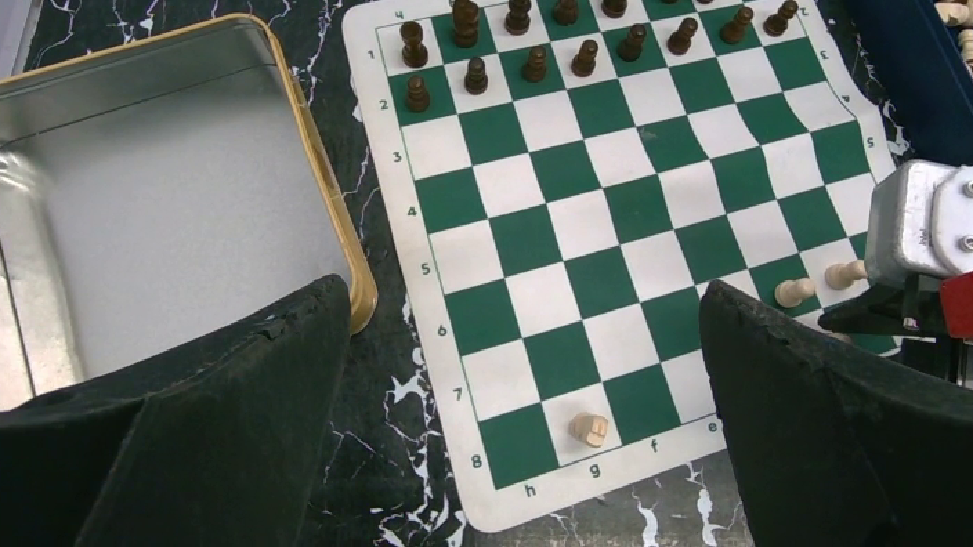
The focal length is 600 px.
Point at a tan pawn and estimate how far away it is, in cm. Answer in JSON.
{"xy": [794, 290], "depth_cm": 35.5}
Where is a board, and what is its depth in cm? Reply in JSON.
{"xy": [651, 177], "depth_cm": 38.2}
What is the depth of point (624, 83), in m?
0.402
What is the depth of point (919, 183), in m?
0.199
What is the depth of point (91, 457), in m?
0.062
